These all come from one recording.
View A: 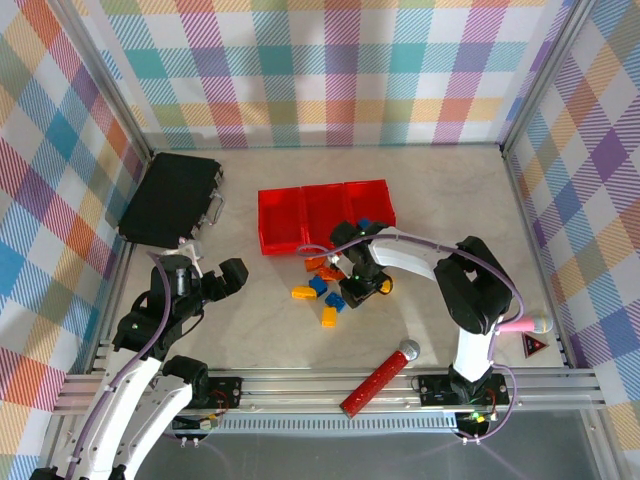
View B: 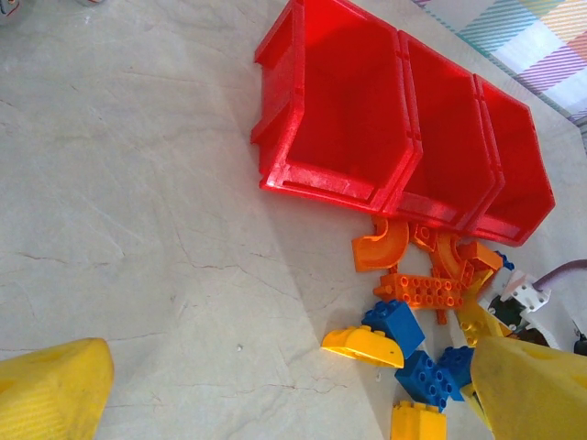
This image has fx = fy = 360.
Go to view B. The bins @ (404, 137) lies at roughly 30.7 cm from the camera.
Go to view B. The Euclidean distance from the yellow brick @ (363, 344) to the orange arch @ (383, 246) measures 10.5 cm.
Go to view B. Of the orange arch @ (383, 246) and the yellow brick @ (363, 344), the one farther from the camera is the orange arch.
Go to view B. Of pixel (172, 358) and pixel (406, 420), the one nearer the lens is pixel (172, 358).
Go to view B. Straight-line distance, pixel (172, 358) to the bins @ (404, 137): 25.0 cm.
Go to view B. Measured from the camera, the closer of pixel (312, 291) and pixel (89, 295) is pixel (89, 295).
